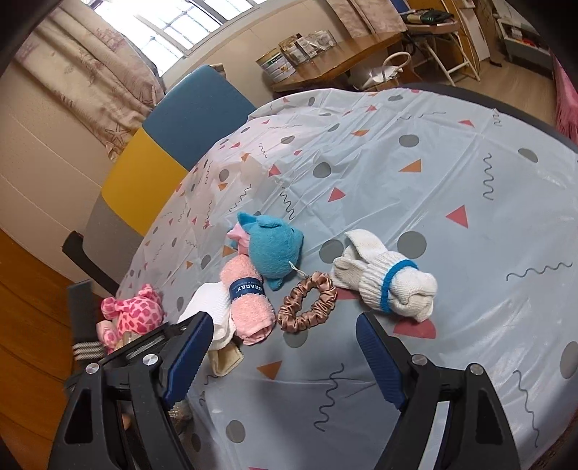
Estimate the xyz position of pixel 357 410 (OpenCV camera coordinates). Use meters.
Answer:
(0.063, 0.135, 0.146)

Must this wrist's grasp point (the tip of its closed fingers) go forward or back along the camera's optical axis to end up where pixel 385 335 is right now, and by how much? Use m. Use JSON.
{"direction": "back", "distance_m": 0.043}

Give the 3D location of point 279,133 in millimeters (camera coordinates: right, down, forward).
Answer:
(-10, -267, 448)

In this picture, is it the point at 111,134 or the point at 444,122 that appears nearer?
the point at 444,122

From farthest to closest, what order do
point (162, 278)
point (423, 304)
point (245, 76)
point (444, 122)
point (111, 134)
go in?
point (245, 76) → point (111, 134) → point (162, 278) → point (444, 122) → point (423, 304)

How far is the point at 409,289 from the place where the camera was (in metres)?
0.129

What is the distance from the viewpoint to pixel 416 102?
26.8 cm

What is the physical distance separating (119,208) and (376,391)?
43.49 inches

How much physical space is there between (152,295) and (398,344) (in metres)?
0.513

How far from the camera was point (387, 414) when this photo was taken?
129 millimetres

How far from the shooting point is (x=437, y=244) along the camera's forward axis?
6.88 inches

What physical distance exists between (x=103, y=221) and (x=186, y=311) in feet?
3.126

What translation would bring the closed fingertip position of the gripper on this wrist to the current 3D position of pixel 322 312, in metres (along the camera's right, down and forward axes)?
(0.036, 0.022, 0.079)

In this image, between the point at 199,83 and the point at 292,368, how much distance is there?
97.7 centimetres

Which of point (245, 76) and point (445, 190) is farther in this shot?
point (245, 76)

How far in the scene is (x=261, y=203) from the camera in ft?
1.236

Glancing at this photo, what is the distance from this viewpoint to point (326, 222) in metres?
0.276

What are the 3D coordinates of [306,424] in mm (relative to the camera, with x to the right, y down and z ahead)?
(22, 164, 163)

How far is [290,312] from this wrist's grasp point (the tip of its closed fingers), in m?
0.100

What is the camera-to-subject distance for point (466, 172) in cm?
17.5

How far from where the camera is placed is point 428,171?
21.1 cm

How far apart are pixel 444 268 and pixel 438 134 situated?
0.656 ft

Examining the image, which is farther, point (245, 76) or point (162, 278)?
point (245, 76)

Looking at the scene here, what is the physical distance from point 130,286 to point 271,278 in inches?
27.42

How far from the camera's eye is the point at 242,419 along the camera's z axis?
0.666ft

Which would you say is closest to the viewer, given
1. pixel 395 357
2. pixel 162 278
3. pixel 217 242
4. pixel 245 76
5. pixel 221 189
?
pixel 395 357

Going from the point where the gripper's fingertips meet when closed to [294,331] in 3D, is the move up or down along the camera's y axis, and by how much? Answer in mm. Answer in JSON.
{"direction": "down", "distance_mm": 43}
